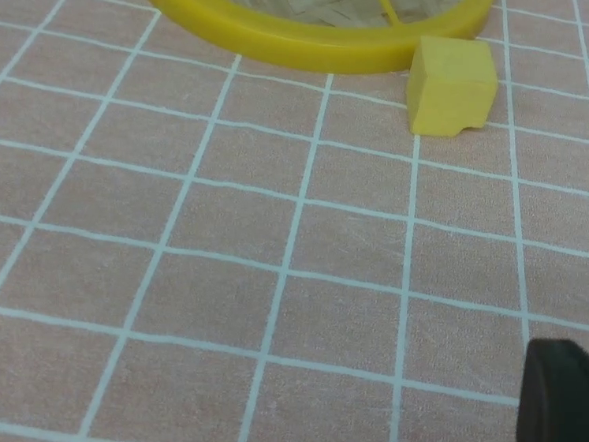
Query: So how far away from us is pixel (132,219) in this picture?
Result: Around 28.4 cm.
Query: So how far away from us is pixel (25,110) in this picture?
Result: Around 31.9 cm.
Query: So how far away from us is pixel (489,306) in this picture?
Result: Around 27.4 cm.
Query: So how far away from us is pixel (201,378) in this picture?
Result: Around 23.9 cm.
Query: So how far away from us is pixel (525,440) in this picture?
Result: Around 10.8 cm.
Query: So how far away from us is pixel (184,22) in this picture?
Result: Around 37.2 cm.
